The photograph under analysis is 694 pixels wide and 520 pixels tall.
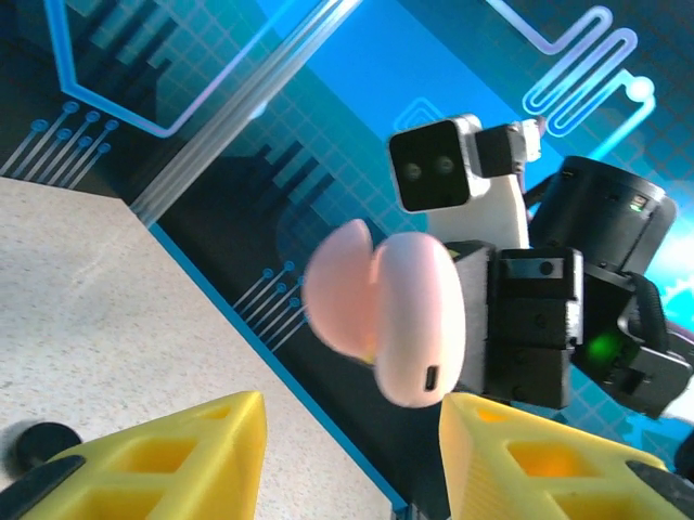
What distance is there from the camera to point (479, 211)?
0.209m

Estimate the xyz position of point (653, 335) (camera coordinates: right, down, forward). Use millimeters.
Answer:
(177, 44, 241)

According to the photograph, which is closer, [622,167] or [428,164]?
[428,164]

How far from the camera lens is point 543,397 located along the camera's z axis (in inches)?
6.63

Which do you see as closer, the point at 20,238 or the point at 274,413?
the point at 20,238

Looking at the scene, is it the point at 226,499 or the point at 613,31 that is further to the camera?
the point at 613,31

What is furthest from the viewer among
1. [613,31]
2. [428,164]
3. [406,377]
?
[613,31]

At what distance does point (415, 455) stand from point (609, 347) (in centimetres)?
57.0

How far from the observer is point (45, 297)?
1.437 feet

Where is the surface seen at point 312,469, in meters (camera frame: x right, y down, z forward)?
(-0.047, 0.291, 0.580)

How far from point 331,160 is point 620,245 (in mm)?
589

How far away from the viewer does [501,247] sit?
0.695 ft

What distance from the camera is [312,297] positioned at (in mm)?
125

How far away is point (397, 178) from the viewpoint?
21.6cm

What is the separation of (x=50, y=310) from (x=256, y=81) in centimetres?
51.6

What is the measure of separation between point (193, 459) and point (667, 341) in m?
0.273

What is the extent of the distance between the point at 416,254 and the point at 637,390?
22.2 cm

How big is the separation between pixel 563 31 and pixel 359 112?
0.359 m

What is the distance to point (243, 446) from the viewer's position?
8.1cm

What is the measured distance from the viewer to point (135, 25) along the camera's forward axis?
1.680ft

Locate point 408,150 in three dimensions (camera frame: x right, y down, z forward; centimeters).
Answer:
(3.0, -5.4, 20.7)

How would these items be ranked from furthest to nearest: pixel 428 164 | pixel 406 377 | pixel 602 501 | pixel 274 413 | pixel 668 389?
pixel 274 413 → pixel 668 389 → pixel 428 164 → pixel 406 377 → pixel 602 501

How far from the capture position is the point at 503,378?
17.9cm
